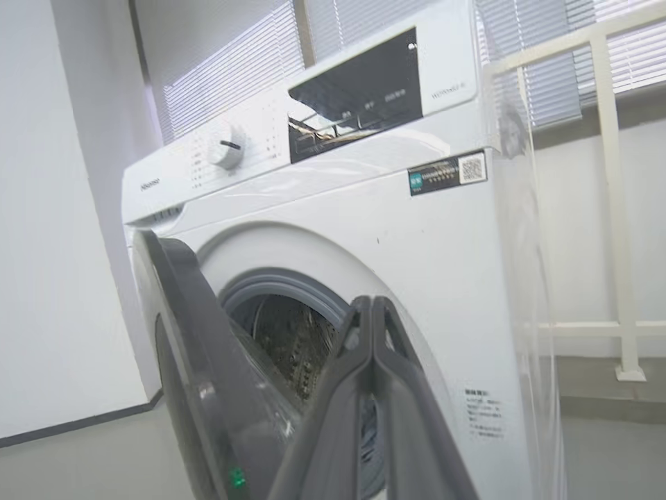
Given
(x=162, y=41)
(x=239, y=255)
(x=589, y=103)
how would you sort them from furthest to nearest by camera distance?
(x=162, y=41) > (x=589, y=103) > (x=239, y=255)

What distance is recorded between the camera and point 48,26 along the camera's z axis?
142.4cm

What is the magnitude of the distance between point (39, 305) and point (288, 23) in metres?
1.479

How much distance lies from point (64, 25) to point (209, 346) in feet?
6.380

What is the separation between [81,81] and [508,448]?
1980 millimetres

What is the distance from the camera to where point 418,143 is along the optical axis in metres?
0.268

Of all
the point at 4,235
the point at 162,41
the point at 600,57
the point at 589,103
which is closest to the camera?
the point at 600,57

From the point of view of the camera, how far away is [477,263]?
0.250m

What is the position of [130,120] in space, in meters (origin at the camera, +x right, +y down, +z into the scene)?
(-1.031, -0.663, 1.795)

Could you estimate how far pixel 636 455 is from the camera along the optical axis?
2.142 ft

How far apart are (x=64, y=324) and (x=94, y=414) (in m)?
0.392

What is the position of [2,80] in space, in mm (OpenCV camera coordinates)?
(-1321, -679, 1384)

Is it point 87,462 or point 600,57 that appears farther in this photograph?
point 87,462

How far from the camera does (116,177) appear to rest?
1615 millimetres

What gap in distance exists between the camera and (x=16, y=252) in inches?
54.94

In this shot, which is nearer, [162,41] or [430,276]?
[430,276]

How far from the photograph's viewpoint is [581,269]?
2.772ft

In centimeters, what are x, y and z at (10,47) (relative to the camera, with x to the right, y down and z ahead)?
(-130.2, -81.7, 138.9)

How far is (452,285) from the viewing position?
0.263 metres

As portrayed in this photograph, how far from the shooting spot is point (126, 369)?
4.909 feet

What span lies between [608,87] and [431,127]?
0.749 metres

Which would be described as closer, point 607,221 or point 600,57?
point 600,57

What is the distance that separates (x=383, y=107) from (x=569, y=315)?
89.3cm
